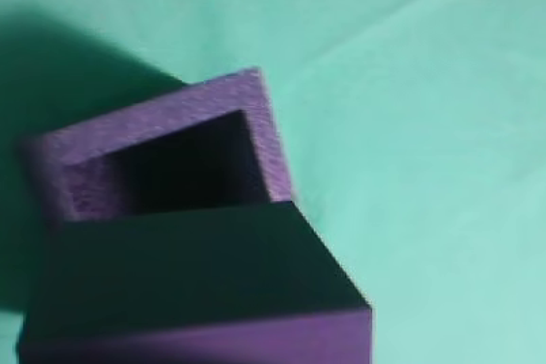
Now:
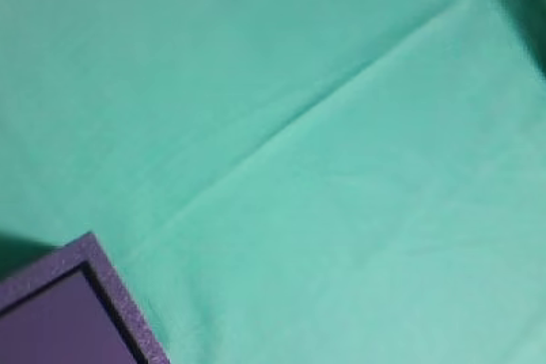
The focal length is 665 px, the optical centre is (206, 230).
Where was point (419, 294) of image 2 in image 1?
out of view
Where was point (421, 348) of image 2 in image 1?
[542, 297]
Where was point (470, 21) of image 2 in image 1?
out of view
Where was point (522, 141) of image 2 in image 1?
out of view
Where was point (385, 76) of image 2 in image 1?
out of view
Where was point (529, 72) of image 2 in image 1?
out of view
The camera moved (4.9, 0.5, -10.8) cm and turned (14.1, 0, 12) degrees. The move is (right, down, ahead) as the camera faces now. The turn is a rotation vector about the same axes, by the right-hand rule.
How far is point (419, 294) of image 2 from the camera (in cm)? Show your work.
In image 1: out of view, so can't triangulate
Depth ~ 46.7 cm
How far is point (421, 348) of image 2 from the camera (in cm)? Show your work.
In image 1: (542, 297)
Lens distortion: small
With the camera's turn undone = (542, 297) rotated by (-14.1, 0, -12) degrees = (581, 392)
Parallax in x = 581 - 421 = 160 px
Pixels from centre = 581 - 206 = 375 px
Depth = (focal length * move right - pixels from centre * move ahead) / parallax = (665 * 4.9 - 375 * (-10.8)) / 160 = (3258.5 - (-4050)) / 160 = 7308.5 / 160 = 45.7 cm
